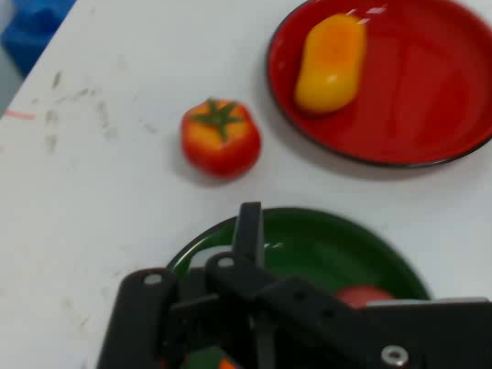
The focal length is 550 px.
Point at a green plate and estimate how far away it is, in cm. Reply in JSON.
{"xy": [321, 247], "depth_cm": 44.3}
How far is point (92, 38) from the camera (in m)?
0.608
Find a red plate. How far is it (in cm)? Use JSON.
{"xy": [436, 94], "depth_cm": 54.4}
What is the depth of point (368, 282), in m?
0.421
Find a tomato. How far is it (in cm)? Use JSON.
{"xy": [221, 135], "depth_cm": 45.7}
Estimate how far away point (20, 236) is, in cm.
46.8
